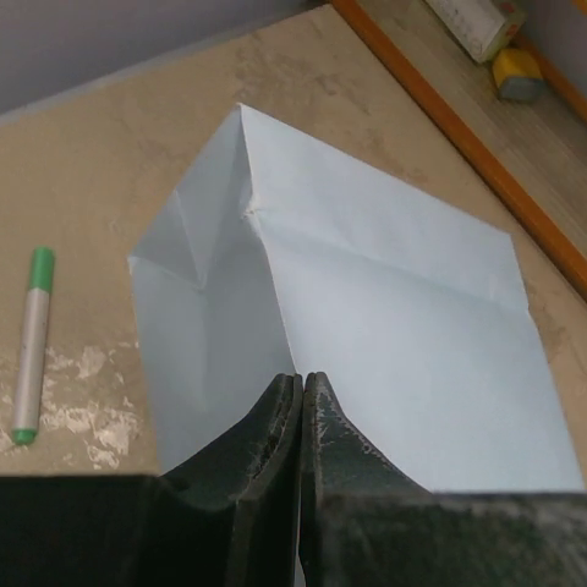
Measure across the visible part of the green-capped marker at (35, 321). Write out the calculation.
Real size ≈ 12.3 cm
Opposite edges: (23, 445), (43, 248)
Apparent size = √((43 - 23)² + (445 - 248)²) = 198 px
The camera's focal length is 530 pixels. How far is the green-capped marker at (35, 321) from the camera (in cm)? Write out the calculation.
Distance from the camera = focal length × real size / apparent size = 530 × 12.3 / 198 = 32.9 cm
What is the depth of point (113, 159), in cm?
38.6
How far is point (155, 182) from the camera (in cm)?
39.0
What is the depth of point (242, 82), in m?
0.451
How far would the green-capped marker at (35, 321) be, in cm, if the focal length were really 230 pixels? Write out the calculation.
Distance from the camera = focal length × real size / apparent size = 230 × 12.3 / 198 = 14.3 cm
